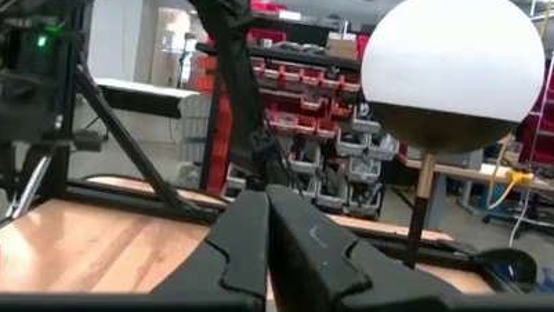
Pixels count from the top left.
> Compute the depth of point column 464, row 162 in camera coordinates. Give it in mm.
Approximately 2384 millimetres.
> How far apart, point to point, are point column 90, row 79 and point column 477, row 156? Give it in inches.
Approximately 82.2 inches.
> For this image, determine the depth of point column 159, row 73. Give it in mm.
Approximately 4266 millimetres.
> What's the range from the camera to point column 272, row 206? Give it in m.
Approximately 0.093 metres.
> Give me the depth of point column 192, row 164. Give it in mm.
Approximately 2799 millimetres.
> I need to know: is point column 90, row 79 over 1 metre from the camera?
No.
